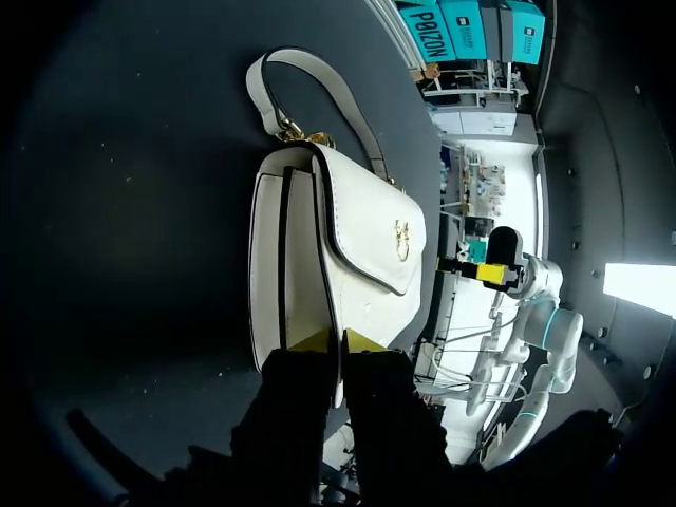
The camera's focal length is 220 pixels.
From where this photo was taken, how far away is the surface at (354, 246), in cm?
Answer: About 10.9cm
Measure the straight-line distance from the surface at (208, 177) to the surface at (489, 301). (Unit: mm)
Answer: About 5228mm
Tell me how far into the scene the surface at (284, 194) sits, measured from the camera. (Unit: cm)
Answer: About 11.1cm
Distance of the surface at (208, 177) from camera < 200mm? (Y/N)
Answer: Y
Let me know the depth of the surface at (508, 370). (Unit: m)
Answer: About 3.350m
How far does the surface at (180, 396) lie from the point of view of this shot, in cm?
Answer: About 8.1cm
